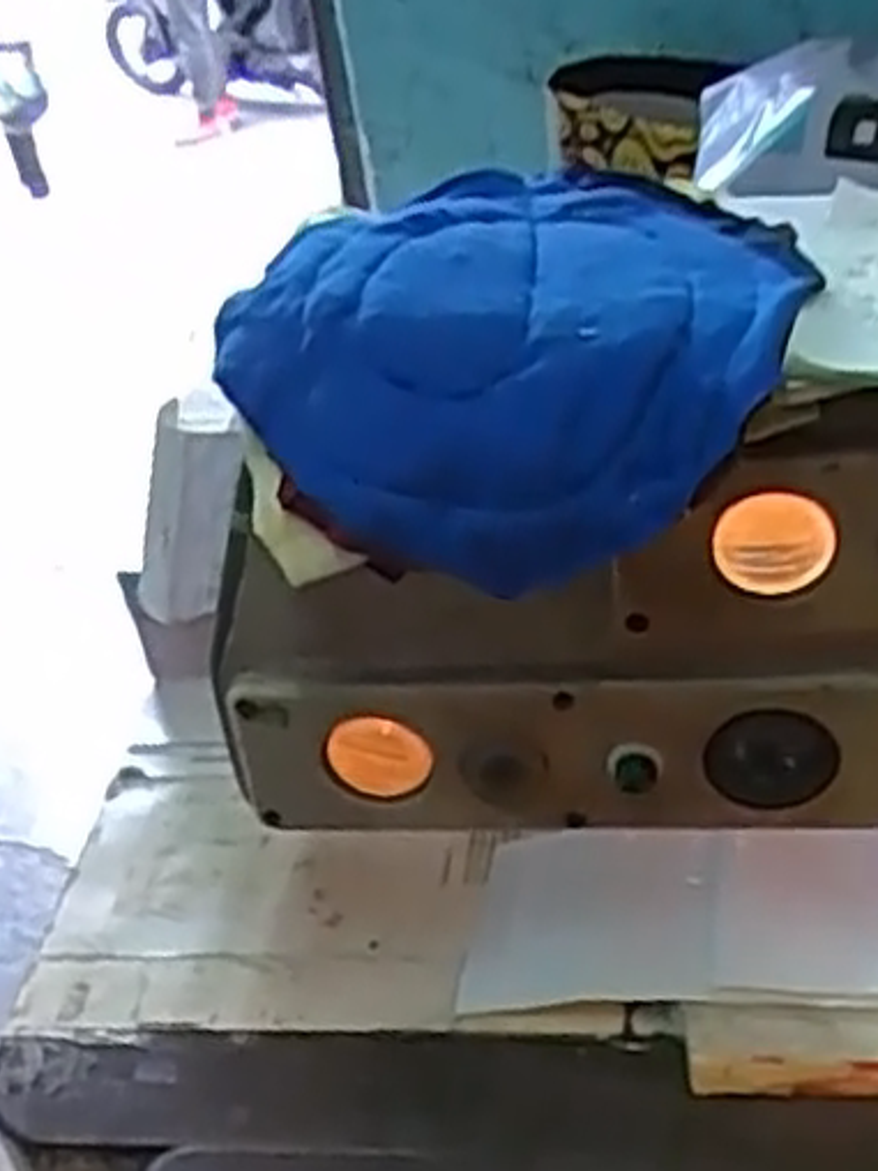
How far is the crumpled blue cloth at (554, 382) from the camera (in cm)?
47.2
